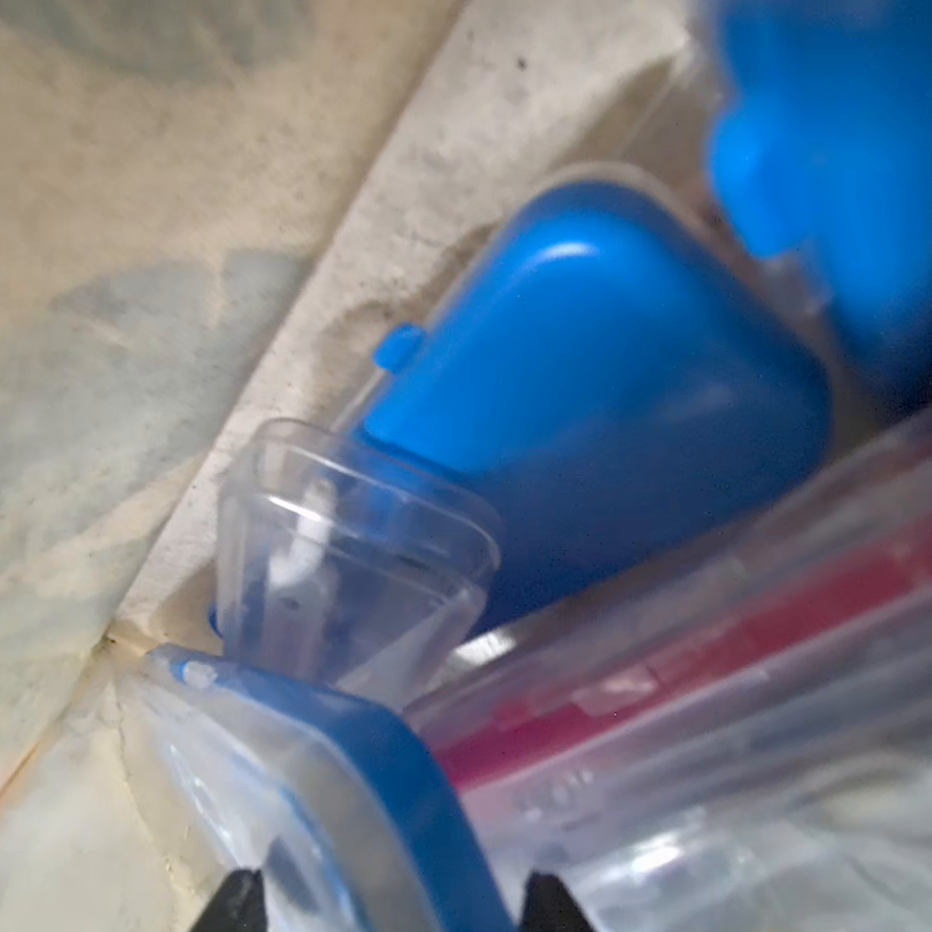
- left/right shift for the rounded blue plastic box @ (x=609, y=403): right 2.5 cm
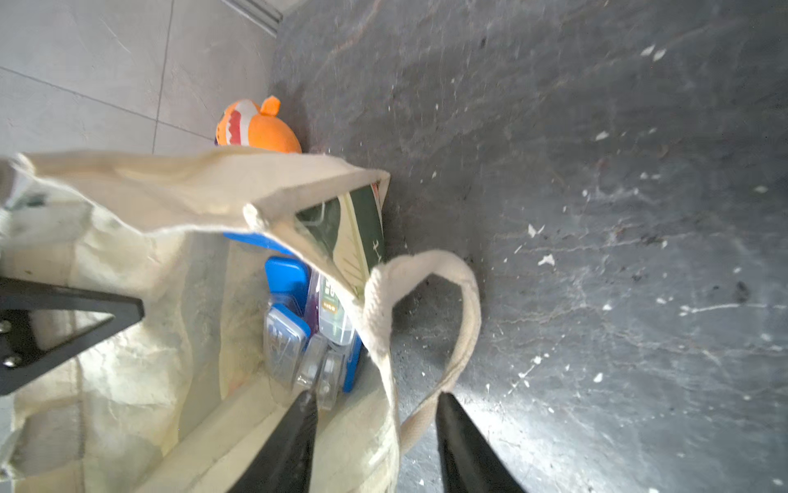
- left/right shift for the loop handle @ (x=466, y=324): right 6.9 cm
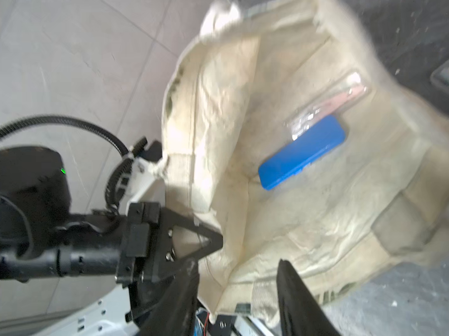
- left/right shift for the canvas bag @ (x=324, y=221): right 9.9 cm
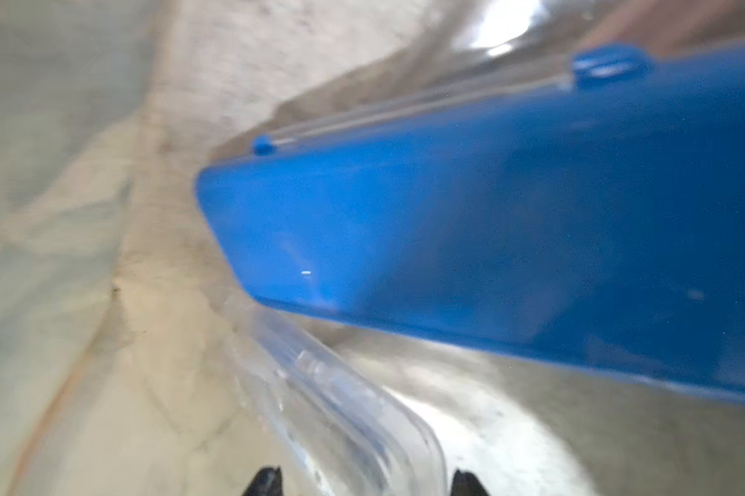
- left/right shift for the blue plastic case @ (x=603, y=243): right 3.5 cm
